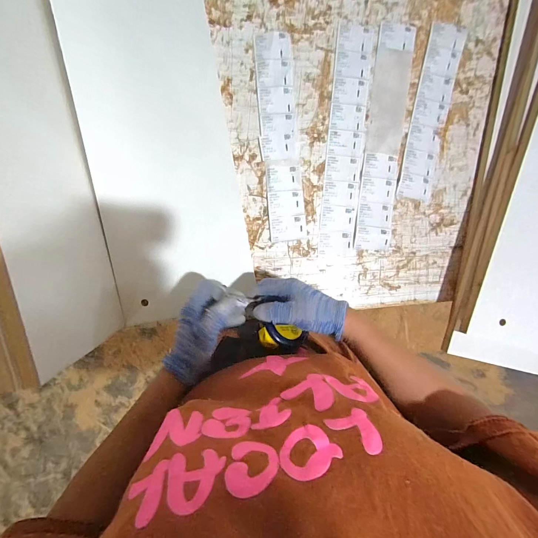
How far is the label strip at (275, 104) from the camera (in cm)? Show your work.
Edge pixels: (272, 32), (280, 160)
Real span ≈ 20.4 cm
Span in the image = √((280 − 272)² + (160 − 32)²) = 128 px
Focal length ≈ 290 px
Distance from the camera = focal length × real span / span in the image = 290 × 20.4 / 128 = 46.2 cm
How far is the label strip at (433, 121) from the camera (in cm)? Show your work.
Edge pixels: (451, 24), (410, 199)
Real span ≈ 29.5 cm
Span in the image = √((451 − 410)² + (199 − 24)²) = 180 px
Distance from the camera = focal length × real span / span in the image = 290 × 29.5 / 180 = 47.5 cm
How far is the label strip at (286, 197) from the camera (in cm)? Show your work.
Edge pixels: (282, 161), (288, 241)
Real span ≈ 13.1 cm
Span in the image = √((288 − 282)² + (241 − 161)²) = 80 px
Distance from the camera = focal length × real span / span in the image = 290 × 13.1 / 80 = 47.5 cm
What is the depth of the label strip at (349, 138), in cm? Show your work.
Edge pixels: (357, 25), (333, 257)
Real span ≈ 38.2 cm
Span in the image = √((357 − 333)² + (257 − 25)²) = 233 px
Distance from the camera = focal length × real span / span in the image = 290 × 38.2 / 233 = 47.5 cm
